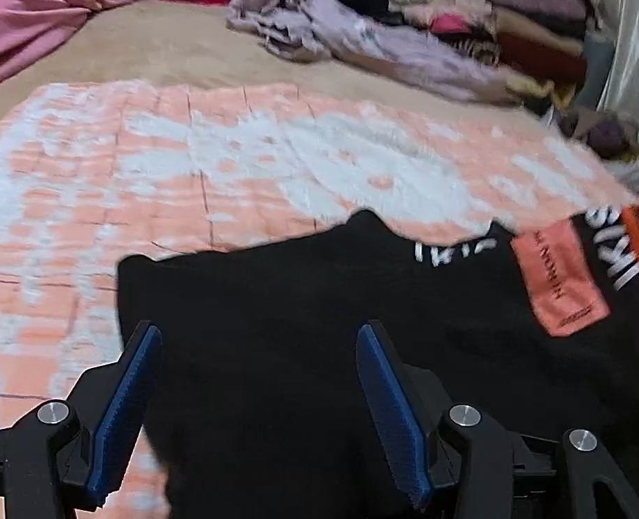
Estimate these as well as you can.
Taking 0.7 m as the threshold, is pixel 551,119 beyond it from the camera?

yep

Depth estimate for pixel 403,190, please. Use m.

0.403 m

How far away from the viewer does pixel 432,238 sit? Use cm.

34.8 cm

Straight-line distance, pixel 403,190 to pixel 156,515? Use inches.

13.5 in

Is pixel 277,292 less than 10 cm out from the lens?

nope

